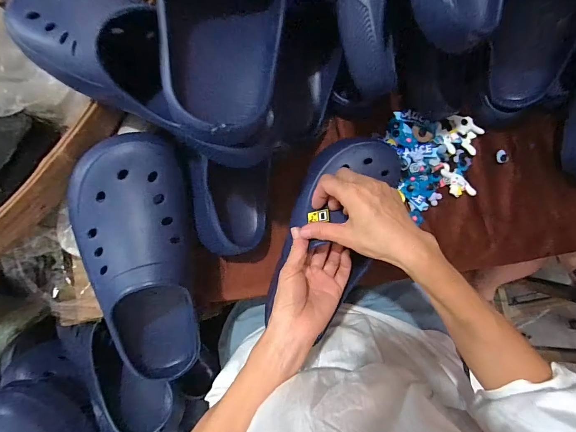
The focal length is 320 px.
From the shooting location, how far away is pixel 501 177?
1.539ft

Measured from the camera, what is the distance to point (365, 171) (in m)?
0.400

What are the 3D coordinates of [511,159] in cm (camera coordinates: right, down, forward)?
(34.9, -8.8, 47.0)

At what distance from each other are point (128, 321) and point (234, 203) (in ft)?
0.615

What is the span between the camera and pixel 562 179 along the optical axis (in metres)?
0.458

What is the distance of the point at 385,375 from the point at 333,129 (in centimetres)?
33.6

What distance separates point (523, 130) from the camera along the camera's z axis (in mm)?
470

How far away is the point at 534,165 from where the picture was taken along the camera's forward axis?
47.0 cm

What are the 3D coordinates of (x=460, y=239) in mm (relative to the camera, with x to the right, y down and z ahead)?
(258, 35, 456)

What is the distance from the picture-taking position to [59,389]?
474mm

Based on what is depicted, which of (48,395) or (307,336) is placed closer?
(307,336)

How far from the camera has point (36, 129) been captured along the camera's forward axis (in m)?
0.415

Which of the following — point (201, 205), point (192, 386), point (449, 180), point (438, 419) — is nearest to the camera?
point (438, 419)

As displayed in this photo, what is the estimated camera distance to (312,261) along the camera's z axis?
15.73 inches

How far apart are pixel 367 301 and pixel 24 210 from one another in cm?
47.2

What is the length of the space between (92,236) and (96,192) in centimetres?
4.6

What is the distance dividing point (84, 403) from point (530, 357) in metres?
0.583

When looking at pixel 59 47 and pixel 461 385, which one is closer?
pixel 59 47

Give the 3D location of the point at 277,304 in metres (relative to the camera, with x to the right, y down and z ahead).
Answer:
(-0.010, 0.095, 0.346)

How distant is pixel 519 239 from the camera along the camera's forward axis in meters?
0.476

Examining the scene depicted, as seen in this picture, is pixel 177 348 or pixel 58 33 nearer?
pixel 58 33

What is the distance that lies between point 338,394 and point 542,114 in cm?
49.5

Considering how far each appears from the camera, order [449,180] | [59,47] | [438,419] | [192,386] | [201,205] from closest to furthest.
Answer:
[438,419]
[59,47]
[201,205]
[449,180]
[192,386]
